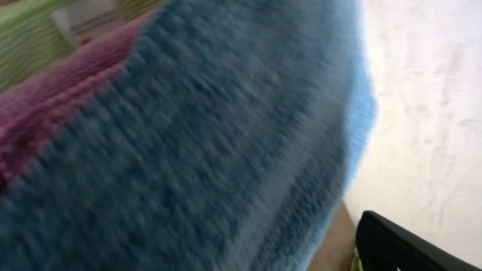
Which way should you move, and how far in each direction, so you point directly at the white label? left by 7.8 centimeters; up by 7.2 centimeters
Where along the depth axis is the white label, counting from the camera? 12.2 centimeters
